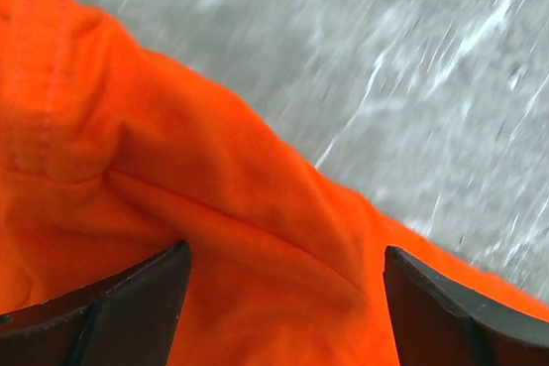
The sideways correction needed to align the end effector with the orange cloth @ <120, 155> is 55 mm left.
